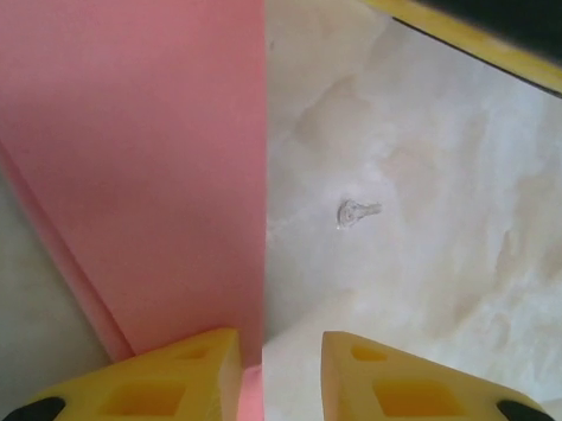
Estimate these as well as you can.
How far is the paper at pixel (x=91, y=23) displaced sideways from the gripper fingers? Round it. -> 0.03 m left.
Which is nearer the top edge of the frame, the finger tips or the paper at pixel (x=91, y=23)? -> The paper at pixel (x=91, y=23).
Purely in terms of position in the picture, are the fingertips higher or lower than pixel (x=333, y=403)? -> Higher.
